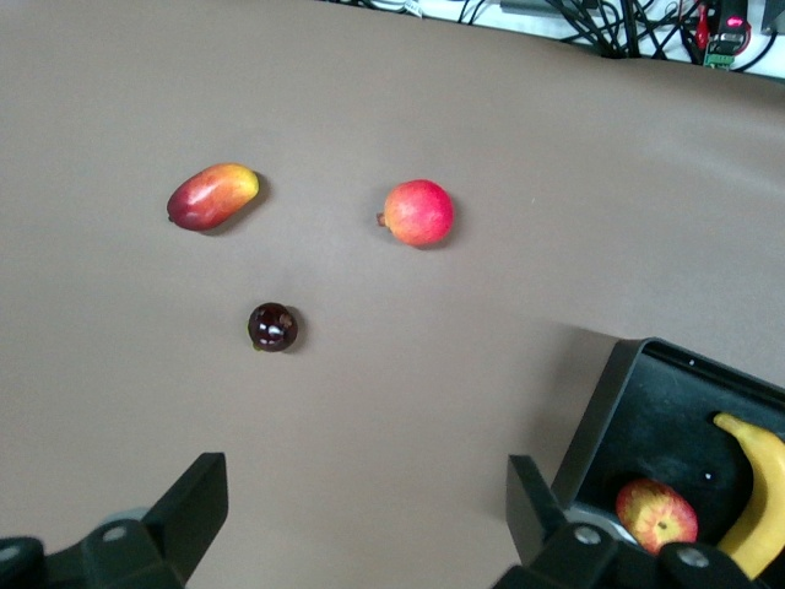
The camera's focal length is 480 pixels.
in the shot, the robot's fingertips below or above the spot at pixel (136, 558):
above
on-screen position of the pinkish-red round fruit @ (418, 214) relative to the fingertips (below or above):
above
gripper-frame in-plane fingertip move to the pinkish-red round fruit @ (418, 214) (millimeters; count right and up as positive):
34, 124
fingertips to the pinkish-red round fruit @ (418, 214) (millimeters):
387
